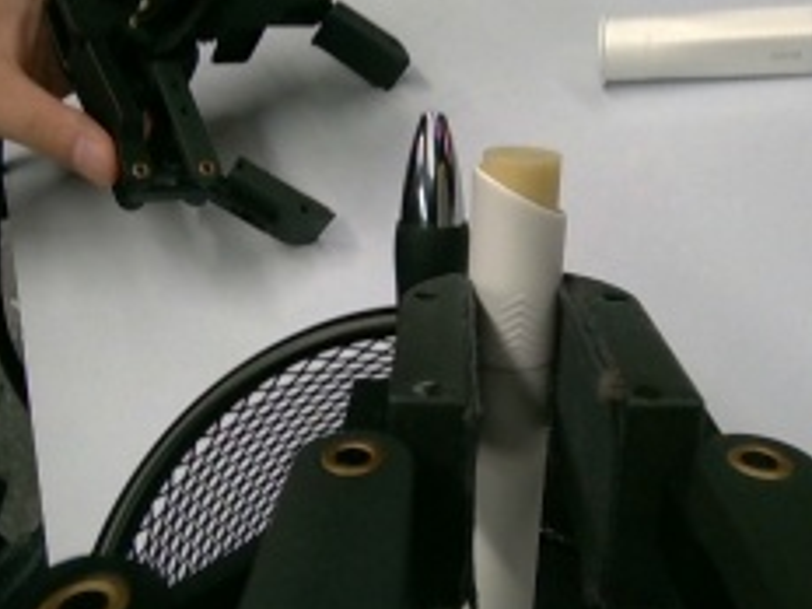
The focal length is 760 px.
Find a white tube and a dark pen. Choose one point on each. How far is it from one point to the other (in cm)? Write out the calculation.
White tube: at (516, 222), depth ≈ 9.4 cm
Dark pen: at (435, 222), depth ≈ 9.8 cm
Difference across the image ≈ 1.0 cm
Depth difference = 9.8 − 9.4 = 0.4 cm
Distance = √(difference across the image² + depth difference²) = √(1.0² + 0.4²) = 1.1 cm
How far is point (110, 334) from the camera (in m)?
0.284
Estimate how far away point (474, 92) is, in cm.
32.1
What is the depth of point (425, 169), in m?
0.097
